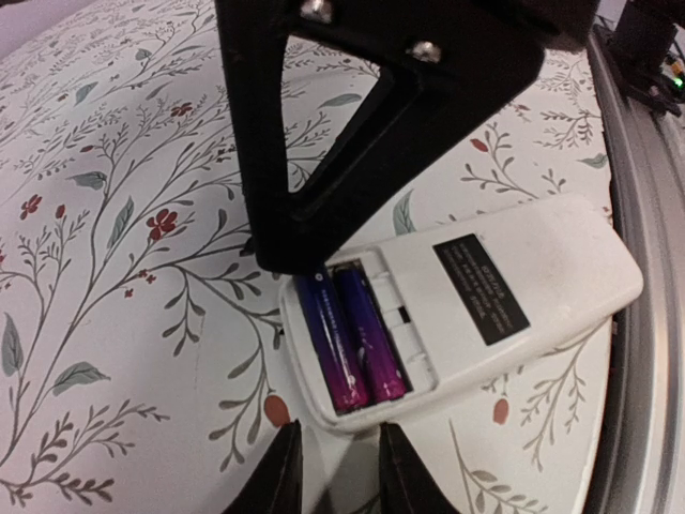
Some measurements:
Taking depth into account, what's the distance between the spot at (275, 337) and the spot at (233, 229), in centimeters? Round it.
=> Looks like 5 cm.
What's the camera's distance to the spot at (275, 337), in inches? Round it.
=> That's 5 in.
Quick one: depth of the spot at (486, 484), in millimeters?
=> Depth: 88 mm.
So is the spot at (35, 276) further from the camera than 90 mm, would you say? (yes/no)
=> yes
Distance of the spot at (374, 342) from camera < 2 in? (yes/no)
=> no
